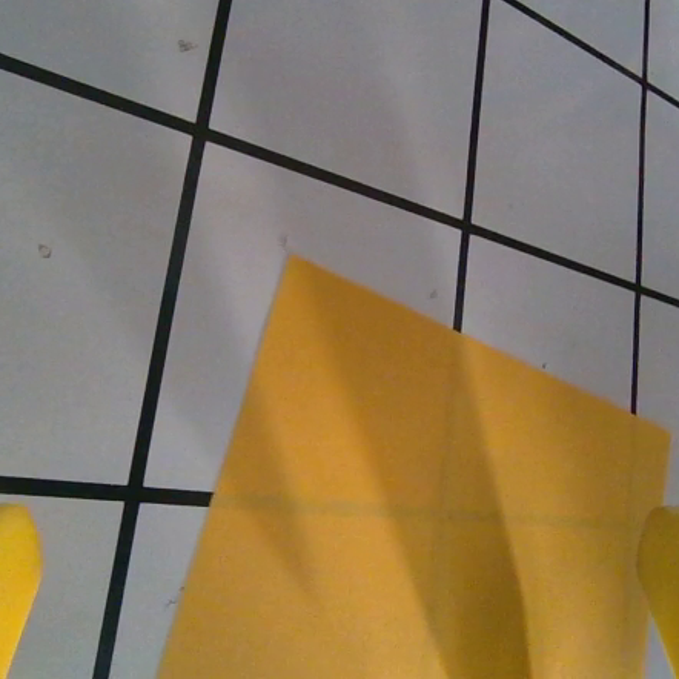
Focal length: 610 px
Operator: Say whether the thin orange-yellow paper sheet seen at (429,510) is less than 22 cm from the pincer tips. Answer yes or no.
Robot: yes
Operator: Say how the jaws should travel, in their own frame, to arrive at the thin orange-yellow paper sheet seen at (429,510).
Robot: right: 3.1 cm, down: 7.3 cm, forward: 8.0 cm
